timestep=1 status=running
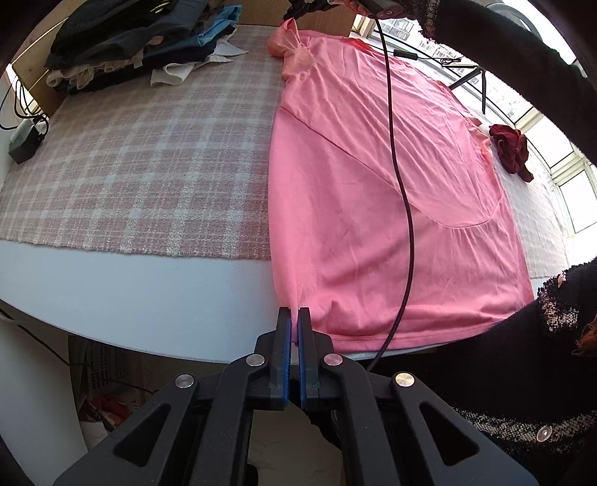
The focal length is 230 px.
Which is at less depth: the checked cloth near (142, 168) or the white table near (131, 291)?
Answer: white table
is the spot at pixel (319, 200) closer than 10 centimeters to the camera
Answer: nope
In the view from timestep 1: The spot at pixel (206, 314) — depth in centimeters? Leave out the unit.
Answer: 15.5
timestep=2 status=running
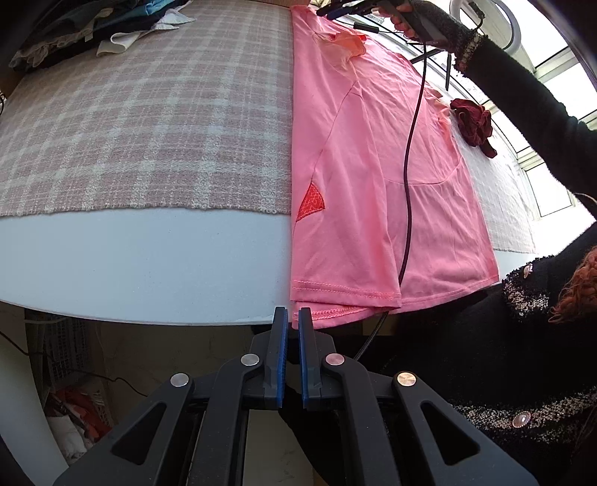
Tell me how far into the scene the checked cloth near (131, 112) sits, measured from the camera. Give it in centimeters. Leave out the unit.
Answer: 13.9
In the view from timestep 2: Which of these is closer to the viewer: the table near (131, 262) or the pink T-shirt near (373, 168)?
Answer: table
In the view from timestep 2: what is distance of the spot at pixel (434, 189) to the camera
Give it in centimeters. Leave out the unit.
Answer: 25.0
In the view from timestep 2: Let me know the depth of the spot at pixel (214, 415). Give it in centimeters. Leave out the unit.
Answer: 4.8
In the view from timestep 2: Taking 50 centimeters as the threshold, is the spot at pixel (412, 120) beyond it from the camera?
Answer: nope
